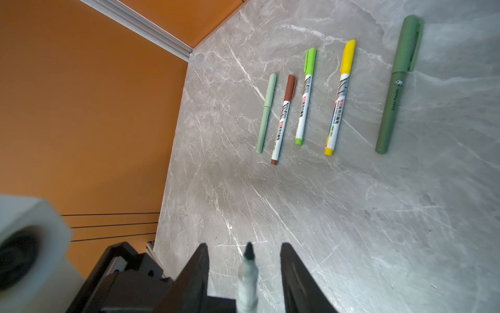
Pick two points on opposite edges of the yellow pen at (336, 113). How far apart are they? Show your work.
True size ≈ 14.3 cm
Opposite edges: (329, 155), (351, 40)
Size in pixels = √((351 - 329)² + (155 - 40)²) = 117 px
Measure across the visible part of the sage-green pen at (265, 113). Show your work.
True size ≈ 13.8 cm
Opposite edges: (258, 152), (273, 73)
Size in pixels = √((273 - 258)² + (152 - 73)²) = 80 px
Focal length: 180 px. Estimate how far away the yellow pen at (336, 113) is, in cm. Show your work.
Distance = focal length · true size / size in pixels = 180 · 14.3 / 117 = 22.0 cm
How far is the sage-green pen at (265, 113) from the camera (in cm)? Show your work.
Distance = focal length · true size / size in pixels = 180 · 13.8 / 80 = 31.1 cm
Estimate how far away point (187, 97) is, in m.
0.639
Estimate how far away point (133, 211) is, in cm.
63.6
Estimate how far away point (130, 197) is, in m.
0.628
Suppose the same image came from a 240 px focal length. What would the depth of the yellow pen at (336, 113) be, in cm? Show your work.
Distance = focal length · true size / size in pixels = 240 · 14.3 / 117 = 29.3 cm
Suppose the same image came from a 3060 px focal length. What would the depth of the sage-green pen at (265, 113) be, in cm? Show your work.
Distance = focal length · true size / size in pixels = 3060 · 13.8 / 80 = 527.9 cm
